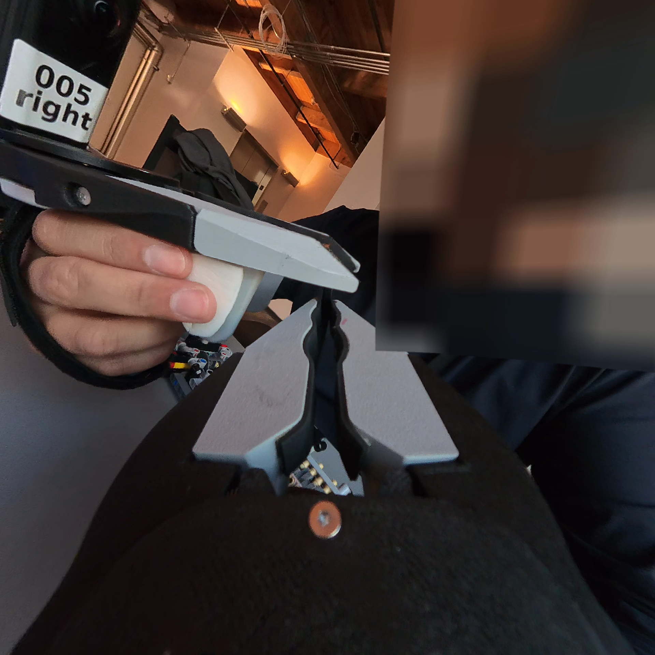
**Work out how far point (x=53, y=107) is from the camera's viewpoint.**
12.6 centimetres.

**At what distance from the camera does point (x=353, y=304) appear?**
36.6 centimetres.

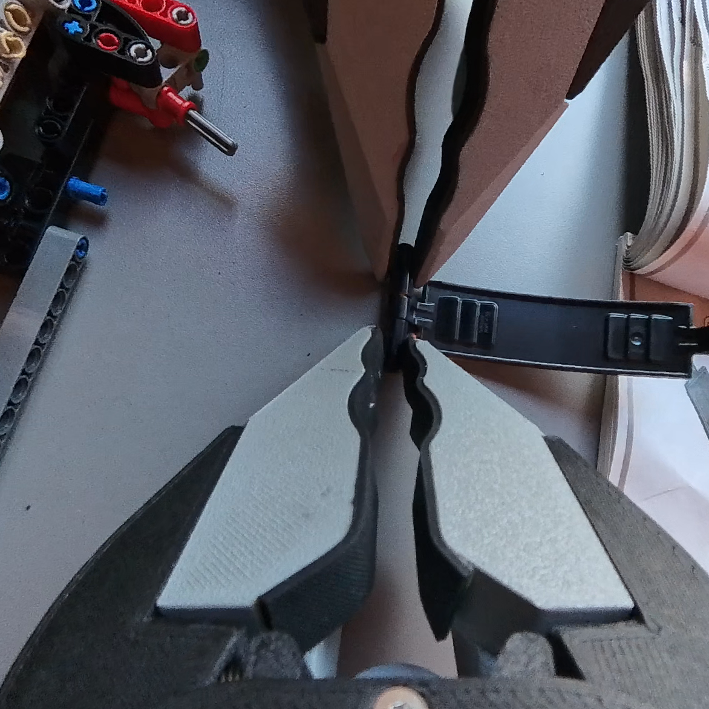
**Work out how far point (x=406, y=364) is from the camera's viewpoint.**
12.7 centimetres.

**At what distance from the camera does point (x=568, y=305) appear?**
15.5 centimetres.

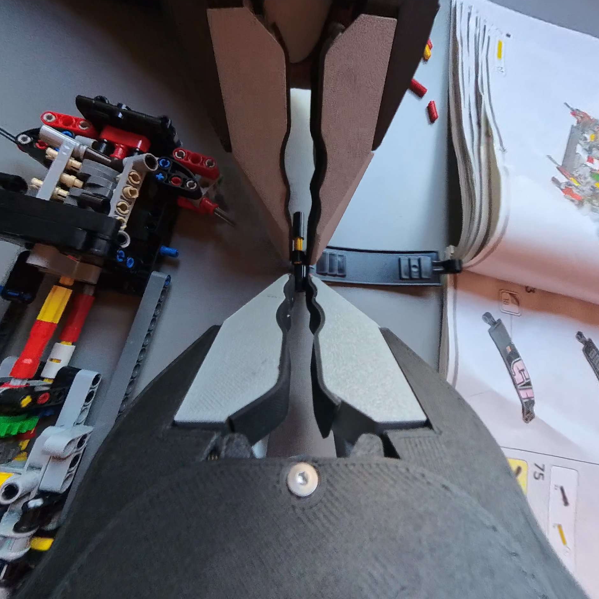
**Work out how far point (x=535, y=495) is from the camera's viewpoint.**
14.4 centimetres.

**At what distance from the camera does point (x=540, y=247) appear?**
14.3 centimetres.

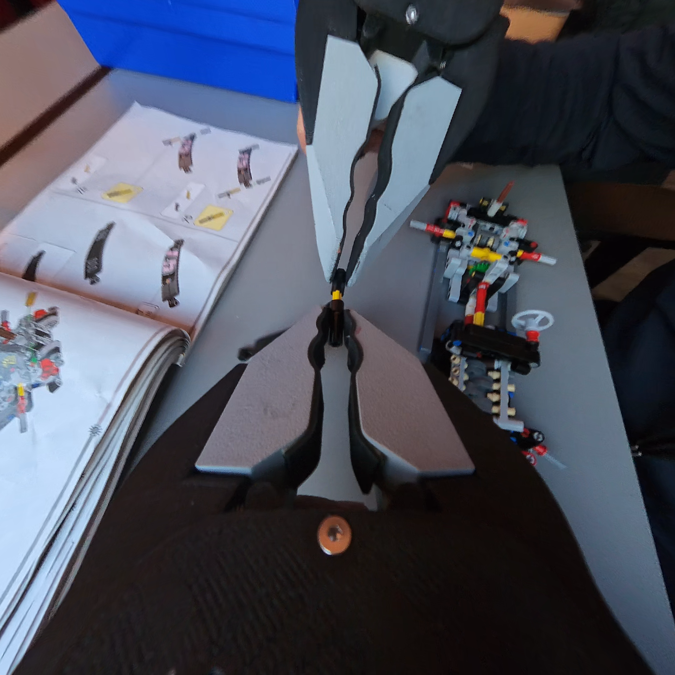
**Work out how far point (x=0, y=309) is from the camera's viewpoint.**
16.9 centimetres.

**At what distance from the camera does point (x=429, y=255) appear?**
27.1 centimetres.

